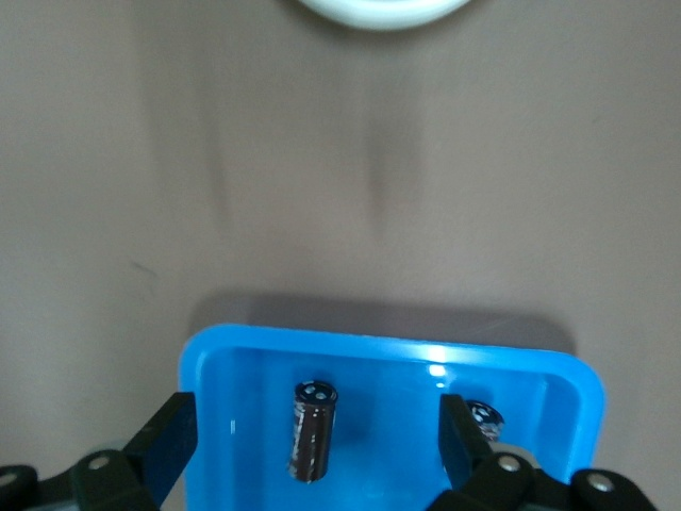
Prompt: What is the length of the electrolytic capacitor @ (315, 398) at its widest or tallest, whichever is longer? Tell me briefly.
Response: At full length, the electrolytic capacitor @ (315, 398) measures close to 67 millimeters.

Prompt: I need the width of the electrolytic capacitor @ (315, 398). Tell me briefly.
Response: The electrolytic capacitor @ (315, 398) is roughly 23 millimeters across.

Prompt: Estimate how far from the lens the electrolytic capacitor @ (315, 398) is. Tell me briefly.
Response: From where the picture was taken, the electrolytic capacitor @ (315, 398) is about 263 millimeters away.

